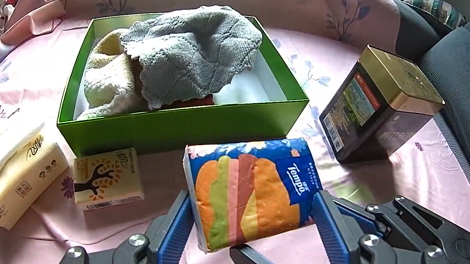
If you counted objects on each side of the photo's vertical midline, which side's count, right or left, would include the small yellow tissue pack located at (107, 178)?
A. right B. left
-> B.
From which side should air be blown at the gold lid to move it toward the photo's middle, right or left?
A. right B. left
-> A.
If the blue Tempo tissue pack located at (253, 191) is going to bump into the small yellow tissue pack located at (107, 178) by moving sideways, it has to move which way in the picture, left or right?
A. right B. left
-> B.
Which appears later when sweeping across the photo from right to left, the gold lid or the blue Tempo tissue pack located at (253, 191)?
A. the gold lid B. the blue Tempo tissue pack
-> B.
Suppose we store range-from-camera for the small yellow tissue pack located at (107, 178) and the blue Tempo tissue pack located at (253, 191). Which gets the minimum of the two ranges, the small yellow tissue pack located at (107, 178) or the blue Tempo tissue pack located at (253, 191)?
A. the small yellow tissue pack B. the blue Tempo tissue pack
-> B.
